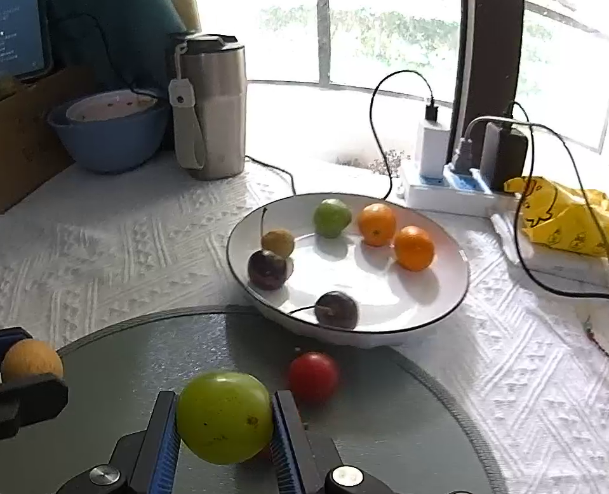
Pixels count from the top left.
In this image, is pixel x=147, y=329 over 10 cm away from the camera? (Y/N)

Y

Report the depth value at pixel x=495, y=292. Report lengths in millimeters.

Roughly 298 mm

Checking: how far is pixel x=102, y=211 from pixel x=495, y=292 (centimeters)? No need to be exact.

Roughly 39 cm

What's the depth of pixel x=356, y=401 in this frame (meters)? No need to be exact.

Roughly 0.21 m

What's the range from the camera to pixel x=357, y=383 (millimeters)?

Roughly 220 mm

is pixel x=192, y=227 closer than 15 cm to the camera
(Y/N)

N

